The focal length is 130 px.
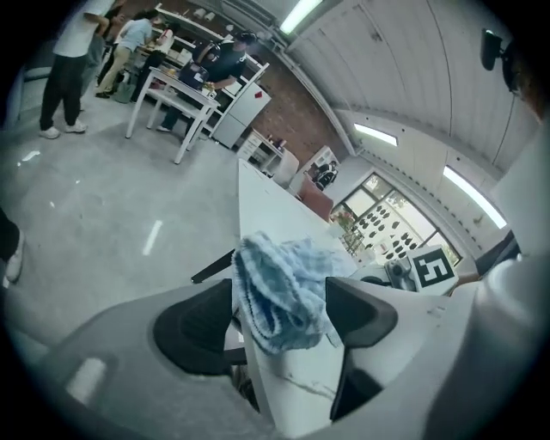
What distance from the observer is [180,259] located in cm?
71.5

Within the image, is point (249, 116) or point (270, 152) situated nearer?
point (249, 116)

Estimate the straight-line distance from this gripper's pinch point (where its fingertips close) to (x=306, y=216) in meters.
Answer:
0.439

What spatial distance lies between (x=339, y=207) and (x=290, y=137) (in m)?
2.808

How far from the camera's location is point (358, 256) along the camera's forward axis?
267.3 centimetres

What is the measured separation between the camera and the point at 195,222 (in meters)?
1.001

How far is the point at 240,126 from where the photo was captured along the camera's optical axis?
99.67 inches

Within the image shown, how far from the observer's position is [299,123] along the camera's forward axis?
3260mm

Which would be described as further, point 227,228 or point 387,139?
point 387,139

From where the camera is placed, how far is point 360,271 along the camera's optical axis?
19.8 centimetres

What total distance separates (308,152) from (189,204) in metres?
3.958

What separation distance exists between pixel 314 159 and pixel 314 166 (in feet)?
0.806

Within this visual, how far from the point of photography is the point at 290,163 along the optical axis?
138.4 cm

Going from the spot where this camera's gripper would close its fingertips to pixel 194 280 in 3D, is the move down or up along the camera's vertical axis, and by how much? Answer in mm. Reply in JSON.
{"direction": "down", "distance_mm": 348}

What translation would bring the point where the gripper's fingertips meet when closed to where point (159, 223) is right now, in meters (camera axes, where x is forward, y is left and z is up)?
(0.633, 0.860, -0.002)

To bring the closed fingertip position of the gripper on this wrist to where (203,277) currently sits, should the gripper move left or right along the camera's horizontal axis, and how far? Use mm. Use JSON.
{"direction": "left", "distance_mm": 414}

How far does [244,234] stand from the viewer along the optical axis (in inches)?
7.32

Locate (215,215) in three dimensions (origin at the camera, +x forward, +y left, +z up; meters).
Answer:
(1.236, 0.631, 0.000)

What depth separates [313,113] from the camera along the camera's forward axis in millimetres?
3103

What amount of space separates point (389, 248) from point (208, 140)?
15.159 feet

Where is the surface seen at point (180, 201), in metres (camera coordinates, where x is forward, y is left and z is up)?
(1.003, 0.868, 0.124)

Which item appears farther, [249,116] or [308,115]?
[308,115]

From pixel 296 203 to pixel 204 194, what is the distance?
3.823ft

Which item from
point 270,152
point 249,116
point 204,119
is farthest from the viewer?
point 270,152

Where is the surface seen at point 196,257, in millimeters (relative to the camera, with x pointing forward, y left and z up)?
(819, 584, -303)

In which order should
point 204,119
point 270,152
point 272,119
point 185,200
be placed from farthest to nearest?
point 270,152 > point 272,119 > point 204,119 > point 185,200

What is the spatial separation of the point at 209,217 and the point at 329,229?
1.048 m
